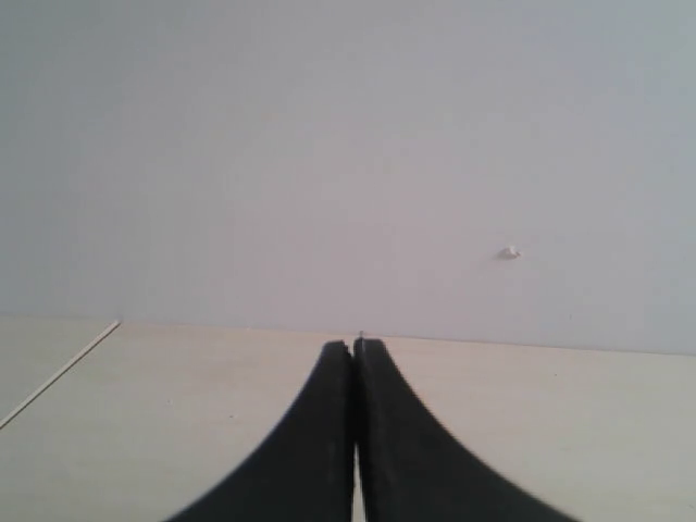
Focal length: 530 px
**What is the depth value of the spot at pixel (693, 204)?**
62.2 centimetres

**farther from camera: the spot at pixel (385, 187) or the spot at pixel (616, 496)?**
the spot at pixel (385, 187)

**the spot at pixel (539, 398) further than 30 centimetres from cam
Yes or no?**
yes

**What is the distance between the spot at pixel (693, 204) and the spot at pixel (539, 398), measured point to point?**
28.6 centimetres

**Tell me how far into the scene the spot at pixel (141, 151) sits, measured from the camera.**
66.7 centimetres

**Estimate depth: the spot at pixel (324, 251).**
69.0 centimetres

